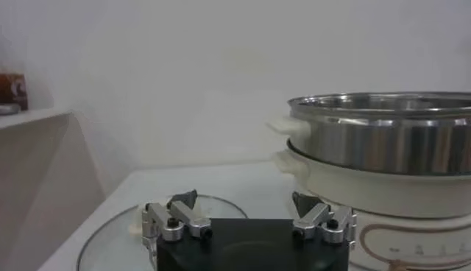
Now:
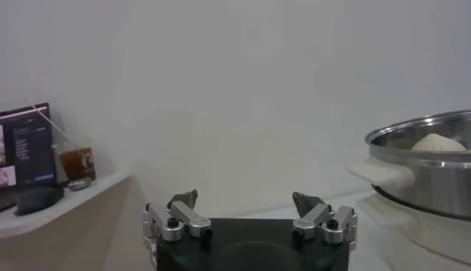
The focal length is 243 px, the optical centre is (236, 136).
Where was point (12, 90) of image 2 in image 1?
out of view
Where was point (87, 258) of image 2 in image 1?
[14, 191]
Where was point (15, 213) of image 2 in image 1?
out of view
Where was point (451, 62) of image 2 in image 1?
[385, 55]
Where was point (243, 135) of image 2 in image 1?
[191, 90]
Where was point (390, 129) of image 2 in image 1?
[313, 99]
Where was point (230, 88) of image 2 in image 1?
[184, 40]
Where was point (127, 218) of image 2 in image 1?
[62, 156]
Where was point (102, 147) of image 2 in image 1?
[39, 78]
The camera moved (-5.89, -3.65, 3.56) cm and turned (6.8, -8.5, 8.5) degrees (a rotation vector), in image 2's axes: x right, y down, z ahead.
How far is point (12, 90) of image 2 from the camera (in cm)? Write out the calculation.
In image 1: out of view, so can't triangulate
Depth by eye ≈ 73.2 cm
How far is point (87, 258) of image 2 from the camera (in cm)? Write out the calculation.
In image 1: (14, 191)
Lens distortion: small
Corrected for the turn = (14, 191) rotated by (-6.8, 8.5, -8.5) degrees = (77, 242)
Shift in y = 242 - 258 = -16 px
Pixels from centre = 242 - 136 = 106 px
Depth = (focal length * move down - pixels from centre * move ahead) / shift = (243 * (-3.65) - 106 * 3.56) / (-16) = (-886.95 - 377.36) / (-16) = -1264.31 / (-16) = 79.0 cm
